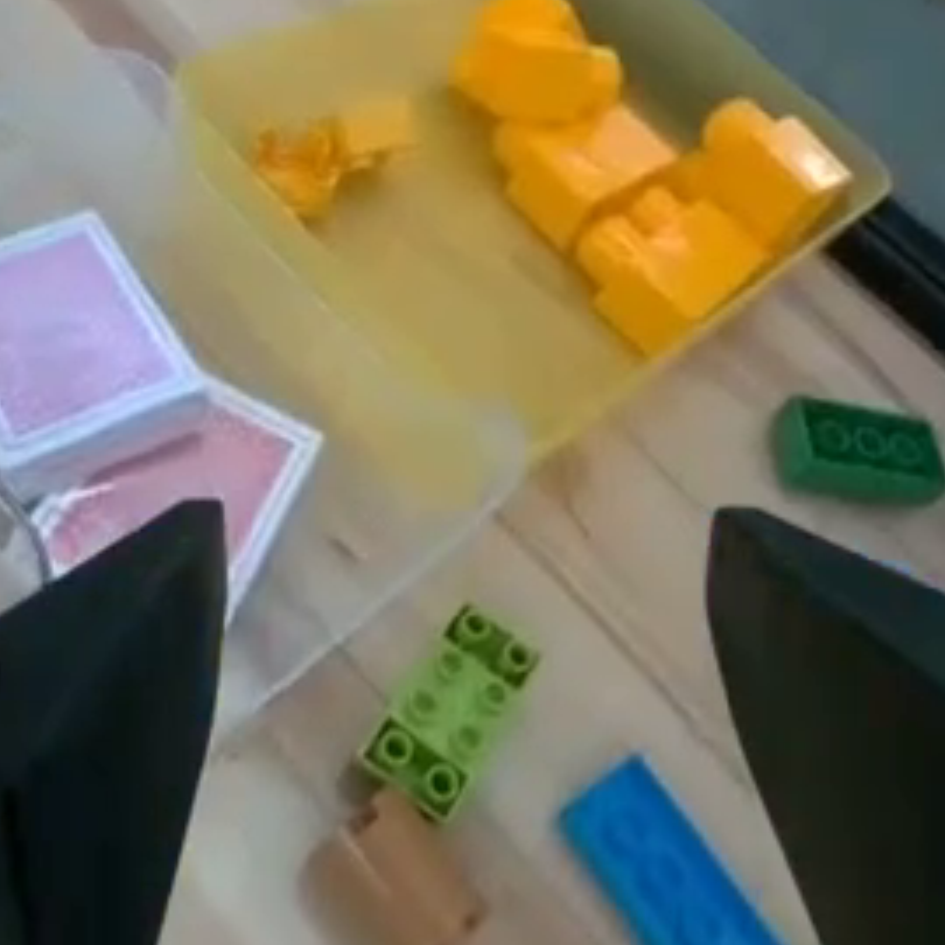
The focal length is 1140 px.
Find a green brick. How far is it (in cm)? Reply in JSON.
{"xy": [859, 453], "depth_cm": 44.5}
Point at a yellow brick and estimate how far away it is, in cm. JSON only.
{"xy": [764, 169], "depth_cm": 47.3}
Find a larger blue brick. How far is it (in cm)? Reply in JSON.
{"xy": [670, 890], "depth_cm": 33.7}
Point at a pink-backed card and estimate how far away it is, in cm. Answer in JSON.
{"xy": [78, 383], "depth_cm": 34.5}
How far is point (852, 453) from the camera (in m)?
0.44
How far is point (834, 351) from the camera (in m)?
0.51
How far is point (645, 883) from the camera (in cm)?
33.6
